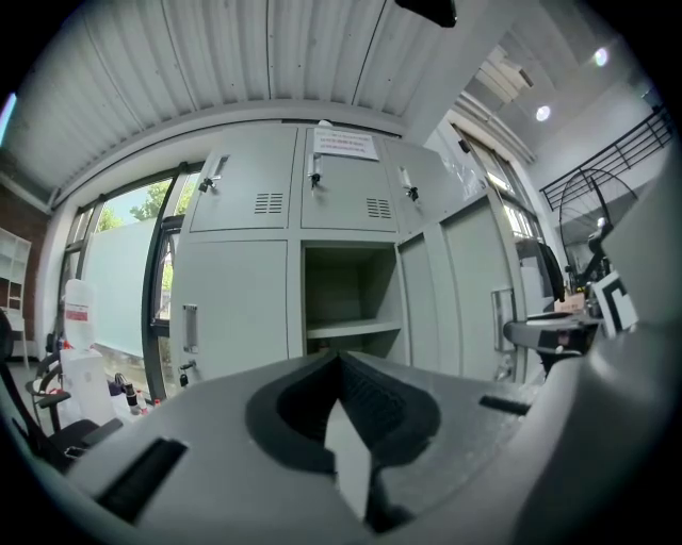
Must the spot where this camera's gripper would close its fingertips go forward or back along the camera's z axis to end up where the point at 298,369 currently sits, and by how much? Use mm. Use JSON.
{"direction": "back", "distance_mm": 33}

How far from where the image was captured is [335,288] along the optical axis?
75.8cm

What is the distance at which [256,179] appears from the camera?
14.56 inches

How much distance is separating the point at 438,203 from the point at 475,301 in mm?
381

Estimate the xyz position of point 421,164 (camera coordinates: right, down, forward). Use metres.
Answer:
(0.311, -0.418, 0.511)

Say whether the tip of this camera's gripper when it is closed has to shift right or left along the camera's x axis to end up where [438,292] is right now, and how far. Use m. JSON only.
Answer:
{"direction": "right", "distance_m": 0.199}

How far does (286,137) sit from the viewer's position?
420 mm

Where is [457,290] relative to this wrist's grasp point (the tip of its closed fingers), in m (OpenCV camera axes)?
(0.221, -0.019, 0.164)

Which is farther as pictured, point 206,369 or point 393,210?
point 393,210

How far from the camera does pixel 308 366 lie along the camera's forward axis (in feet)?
0.270

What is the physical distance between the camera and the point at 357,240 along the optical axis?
1.261 feet

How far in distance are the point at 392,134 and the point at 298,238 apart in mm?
1617

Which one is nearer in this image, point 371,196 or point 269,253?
point 269,253

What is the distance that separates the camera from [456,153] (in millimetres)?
1433

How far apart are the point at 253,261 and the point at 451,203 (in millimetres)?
661

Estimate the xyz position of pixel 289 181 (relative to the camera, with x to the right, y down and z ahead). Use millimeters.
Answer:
(-137, -244, 385)

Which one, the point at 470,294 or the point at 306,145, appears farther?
the point at 306,145

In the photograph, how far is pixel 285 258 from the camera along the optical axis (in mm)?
342

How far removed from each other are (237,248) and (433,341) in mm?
483

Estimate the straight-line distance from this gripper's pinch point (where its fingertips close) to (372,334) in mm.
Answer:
539

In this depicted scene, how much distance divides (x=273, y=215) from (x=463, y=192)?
2.923 feet

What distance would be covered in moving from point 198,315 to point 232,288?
0.335 ft

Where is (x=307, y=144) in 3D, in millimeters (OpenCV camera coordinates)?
(-106, -411, 427)

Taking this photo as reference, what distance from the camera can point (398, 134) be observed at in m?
1.204

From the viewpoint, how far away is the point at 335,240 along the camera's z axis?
1.227ft
